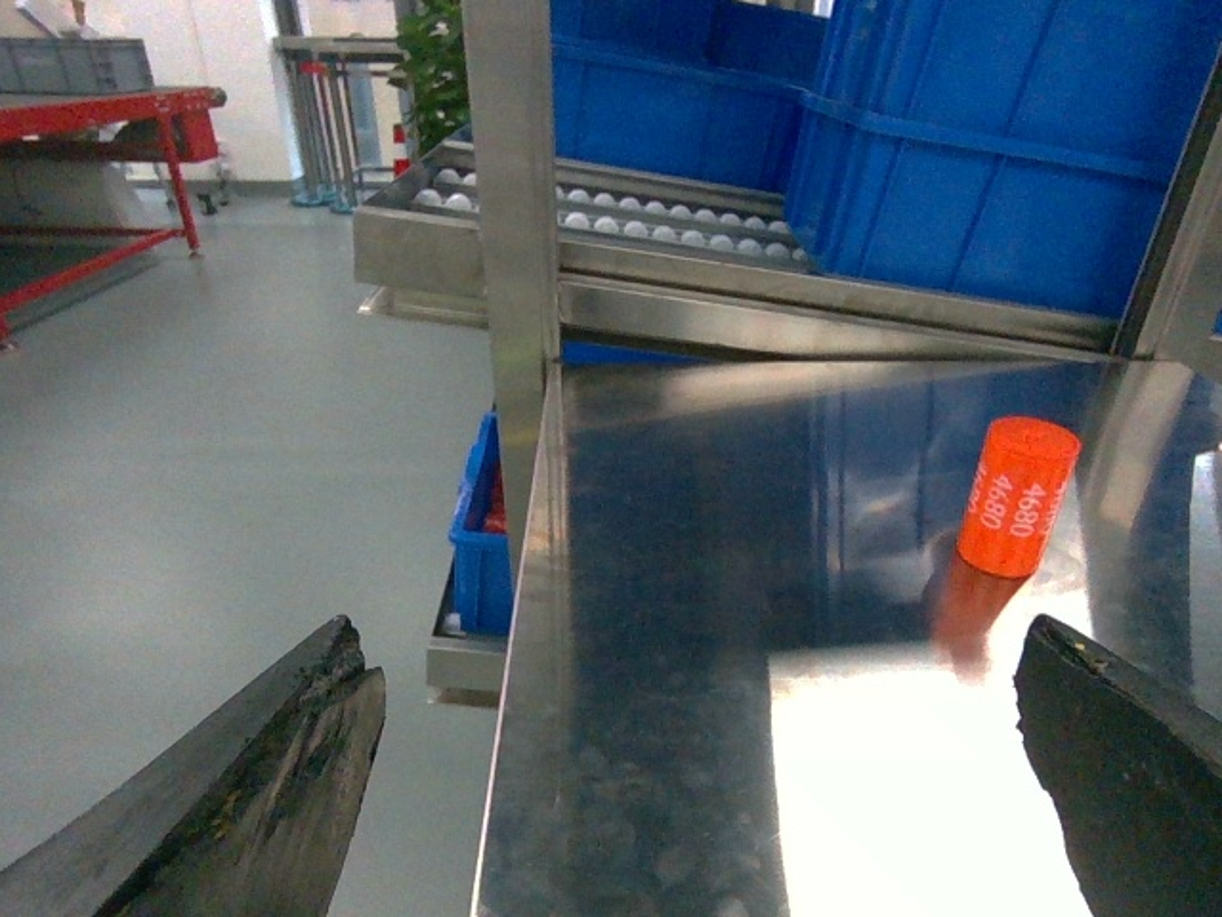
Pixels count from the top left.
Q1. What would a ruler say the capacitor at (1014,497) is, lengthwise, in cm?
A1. Around 9.6 centimetres.

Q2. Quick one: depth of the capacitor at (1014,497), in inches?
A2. Around 16.8 inches.

